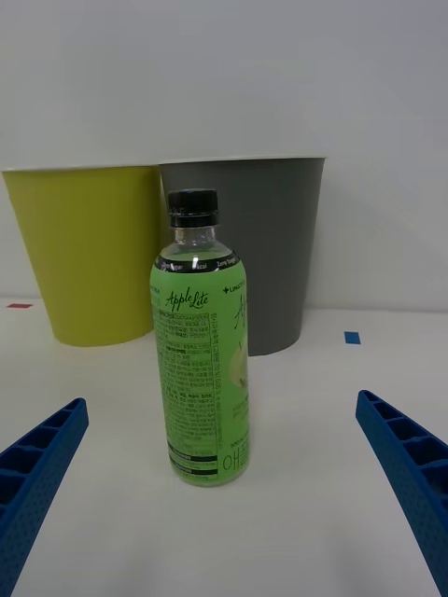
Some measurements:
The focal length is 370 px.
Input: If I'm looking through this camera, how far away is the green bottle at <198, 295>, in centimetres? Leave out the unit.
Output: 21.4
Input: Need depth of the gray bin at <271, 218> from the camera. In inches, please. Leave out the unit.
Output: 15.0
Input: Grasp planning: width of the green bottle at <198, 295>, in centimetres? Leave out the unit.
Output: 5.9
